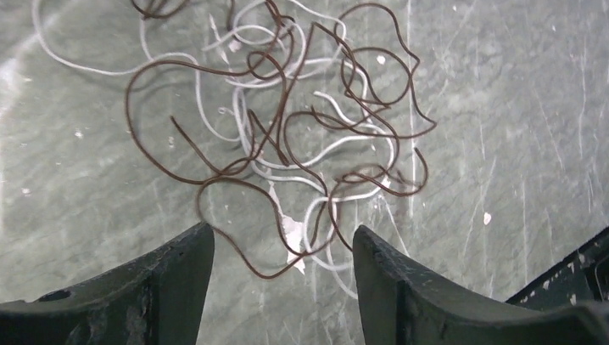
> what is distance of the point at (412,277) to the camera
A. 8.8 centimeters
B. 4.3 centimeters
A
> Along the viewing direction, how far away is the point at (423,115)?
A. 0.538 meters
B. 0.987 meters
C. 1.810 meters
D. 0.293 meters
D
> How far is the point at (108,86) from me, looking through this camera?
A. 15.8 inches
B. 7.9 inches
B
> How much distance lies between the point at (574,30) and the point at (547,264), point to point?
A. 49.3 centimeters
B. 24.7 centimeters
B
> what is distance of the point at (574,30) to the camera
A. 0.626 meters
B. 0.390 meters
B
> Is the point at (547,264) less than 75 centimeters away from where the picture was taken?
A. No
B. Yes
B
